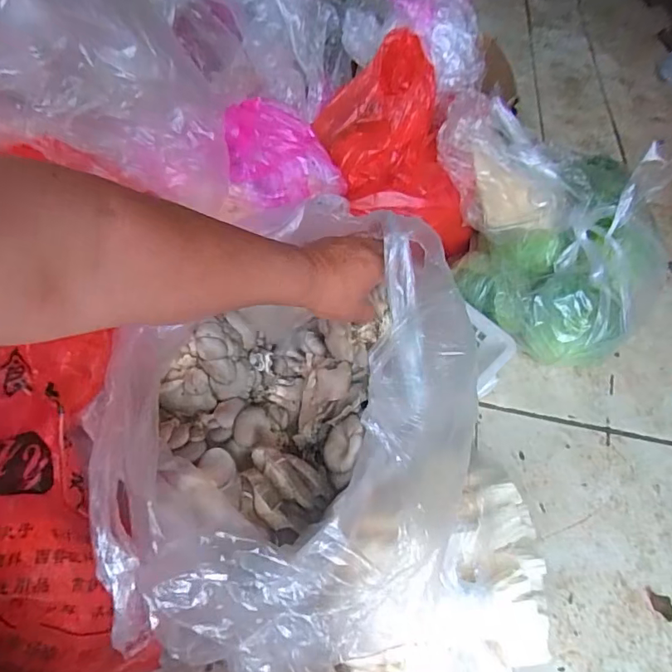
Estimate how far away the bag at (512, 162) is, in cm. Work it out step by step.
Opposite edges: (444, 167), (576, 168)
Real size ≈ 20.5 cm
Apparent size = √((576 - 444)² + (168 - 167)²) = 132 px
Focal length ≈ 480 px
Distance from the camera = focal length · real size / apparent size = 480 · 20.5 / 132 = 74.5 cm
